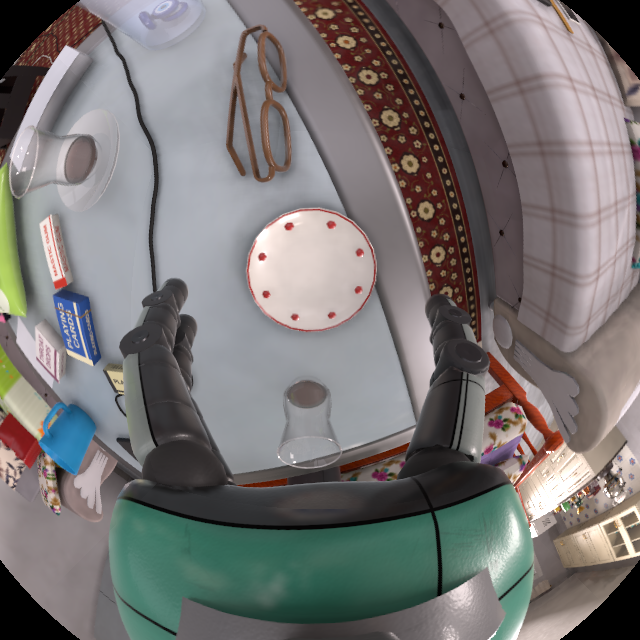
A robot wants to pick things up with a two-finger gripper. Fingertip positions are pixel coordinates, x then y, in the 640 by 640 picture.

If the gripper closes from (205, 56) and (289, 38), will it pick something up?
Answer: No

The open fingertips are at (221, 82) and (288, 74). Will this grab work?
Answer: Yes

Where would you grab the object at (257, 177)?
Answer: [[220, 109], [300, 101]]

